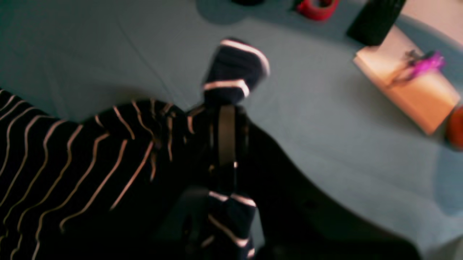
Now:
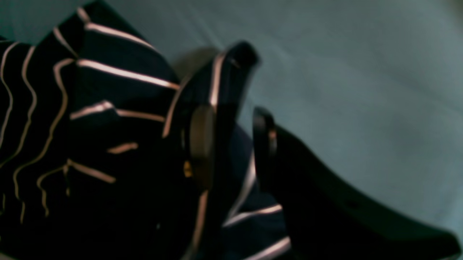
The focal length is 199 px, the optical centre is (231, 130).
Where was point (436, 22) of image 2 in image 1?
[331, 118]
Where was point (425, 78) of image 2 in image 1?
[330, 150]
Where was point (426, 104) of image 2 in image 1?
[333, 167]
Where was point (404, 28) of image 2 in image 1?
[313, 121]
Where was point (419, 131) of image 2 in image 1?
[331, 184]
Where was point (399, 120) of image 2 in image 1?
[317, 177]
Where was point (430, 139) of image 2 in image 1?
[340, 190]
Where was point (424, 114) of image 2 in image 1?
[333, 173]
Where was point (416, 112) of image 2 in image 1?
[328, 171]
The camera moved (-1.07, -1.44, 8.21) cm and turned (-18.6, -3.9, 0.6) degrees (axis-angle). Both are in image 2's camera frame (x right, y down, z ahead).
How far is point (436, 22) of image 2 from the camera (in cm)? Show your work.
Match in image 1: (331, 118)
Lens distortion: too large to triangulate
Depth ≈ 14.9 cm
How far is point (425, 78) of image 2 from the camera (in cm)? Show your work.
Match in image 1: (330, 150)
Lens distortion: small
Without the rotation = (330, 150) rotated by (18.6, 3.9, -0.6) degrees = (350, 83)
Parallax in x = 350 − 425 = -75 px
Pixels from centre = 350 − 231 = 119 px
Depth = (focal length × move right − pixels from centre × move ahead) / parallax = (199 × (-1.07) − 119 × 8.21) / (-75) = (-212.93 − 976.99) / (-75) = -1189.92 / (-75) = 15.9 cm
